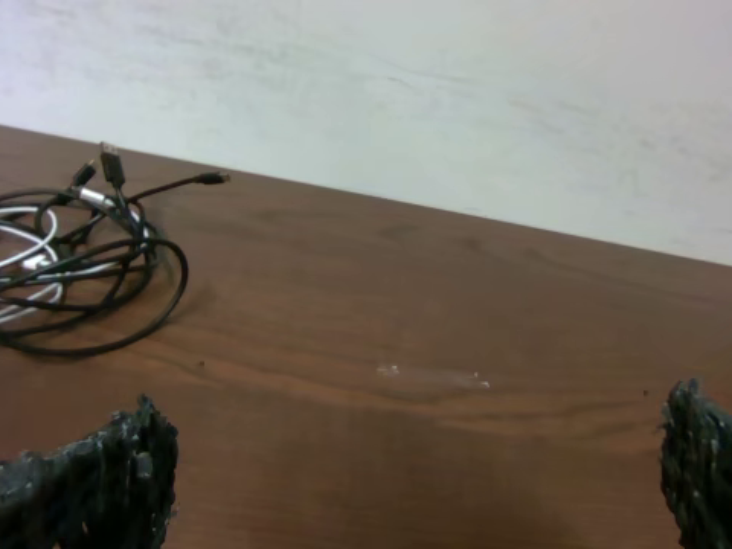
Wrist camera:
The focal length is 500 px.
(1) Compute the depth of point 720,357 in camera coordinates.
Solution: 41.6 centimeters
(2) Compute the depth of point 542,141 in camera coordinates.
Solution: 56.5 centimeters
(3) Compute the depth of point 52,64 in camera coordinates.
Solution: 58.1 centimeters
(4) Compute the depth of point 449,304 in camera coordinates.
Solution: 43.8 centimeters
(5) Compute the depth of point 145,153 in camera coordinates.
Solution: 62.7 centimeters
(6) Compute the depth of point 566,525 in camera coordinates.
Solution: 26.6 centimeters
